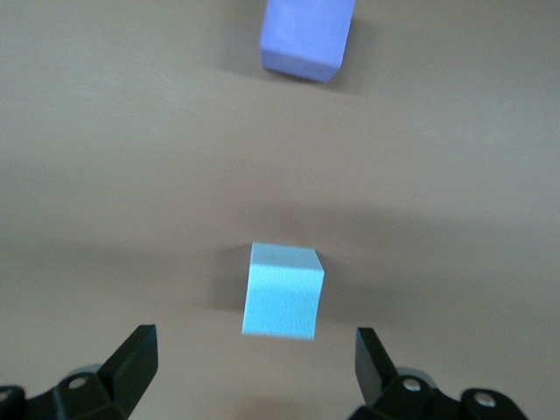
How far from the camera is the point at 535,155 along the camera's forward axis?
32.3 centimetres

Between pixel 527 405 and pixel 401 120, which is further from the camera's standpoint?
pixel 527 405

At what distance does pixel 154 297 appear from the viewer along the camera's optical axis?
32.7cm

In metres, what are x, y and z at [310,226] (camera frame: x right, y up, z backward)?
(0.027, -0.014, -0.323)

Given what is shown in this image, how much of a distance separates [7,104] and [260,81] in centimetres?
21.6

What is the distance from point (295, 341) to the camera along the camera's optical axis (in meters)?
0.34

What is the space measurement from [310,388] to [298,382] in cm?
1.5

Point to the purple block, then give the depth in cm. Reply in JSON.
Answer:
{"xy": [306, 36], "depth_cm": 23.5}

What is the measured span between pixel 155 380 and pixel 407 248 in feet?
0.94

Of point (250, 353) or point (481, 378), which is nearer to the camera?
point (250, 353)

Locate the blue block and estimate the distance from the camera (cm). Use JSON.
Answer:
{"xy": [282, 291], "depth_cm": 26.7}

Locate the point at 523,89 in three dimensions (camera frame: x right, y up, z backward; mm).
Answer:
(223, 113, -310)

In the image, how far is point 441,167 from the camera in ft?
1.05

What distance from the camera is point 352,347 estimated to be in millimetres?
350

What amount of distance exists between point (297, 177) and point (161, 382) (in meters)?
0.25

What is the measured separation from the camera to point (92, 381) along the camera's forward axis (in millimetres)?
108

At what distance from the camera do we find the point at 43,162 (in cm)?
29.6

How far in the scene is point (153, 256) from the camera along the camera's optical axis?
1.046 feet

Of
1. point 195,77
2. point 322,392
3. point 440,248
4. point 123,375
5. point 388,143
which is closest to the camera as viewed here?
point 123,375
